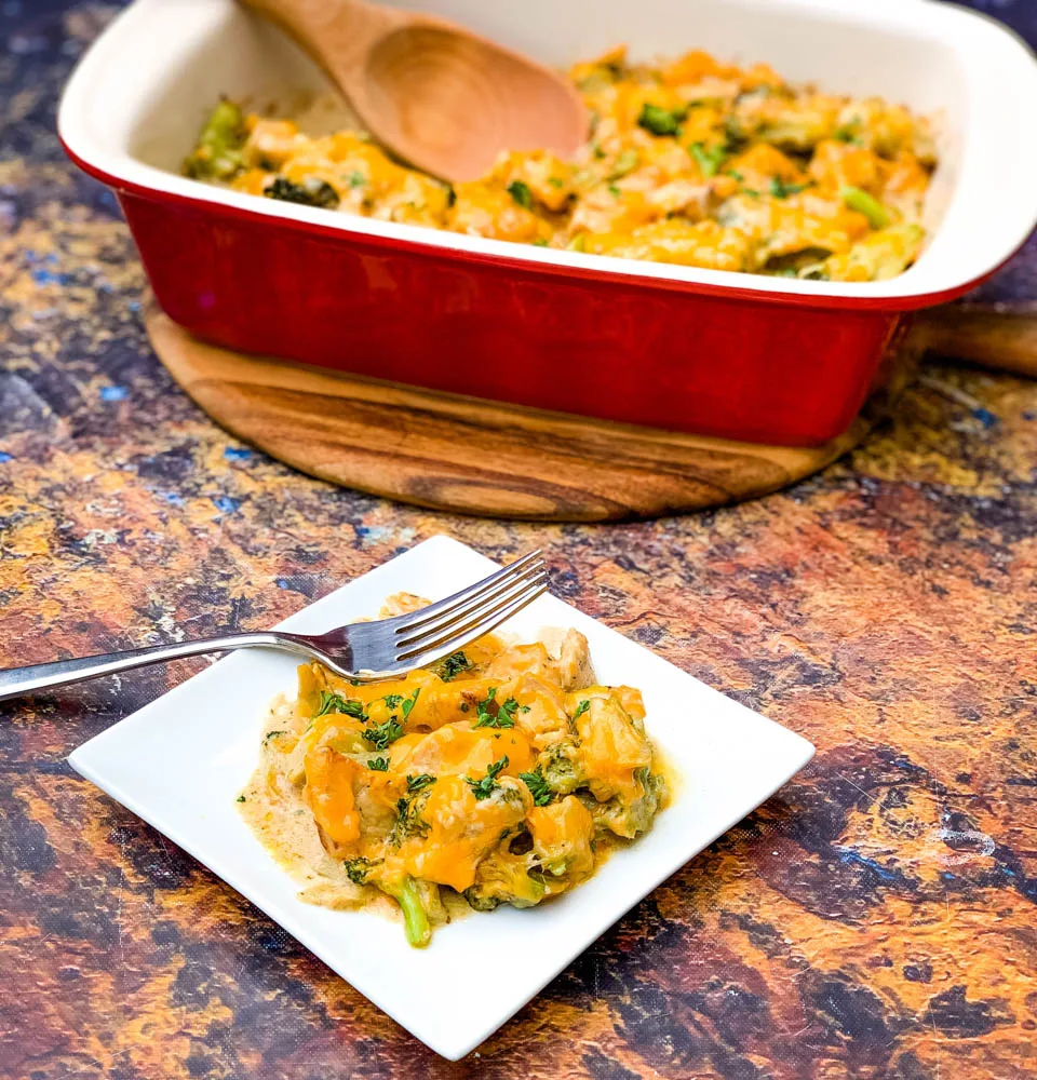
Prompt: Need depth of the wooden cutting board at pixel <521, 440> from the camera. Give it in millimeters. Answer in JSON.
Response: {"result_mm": 757}

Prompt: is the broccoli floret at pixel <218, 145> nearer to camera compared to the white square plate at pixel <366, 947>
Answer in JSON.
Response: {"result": false}

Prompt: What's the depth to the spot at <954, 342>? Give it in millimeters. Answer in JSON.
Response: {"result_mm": 816}

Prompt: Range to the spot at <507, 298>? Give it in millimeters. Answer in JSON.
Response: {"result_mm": 716}

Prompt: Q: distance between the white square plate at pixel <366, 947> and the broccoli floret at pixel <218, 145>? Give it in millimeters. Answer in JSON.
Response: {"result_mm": 401}

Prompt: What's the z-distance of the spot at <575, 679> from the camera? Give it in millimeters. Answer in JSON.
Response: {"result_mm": 623}

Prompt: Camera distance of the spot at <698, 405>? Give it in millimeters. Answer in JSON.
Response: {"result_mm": 741}

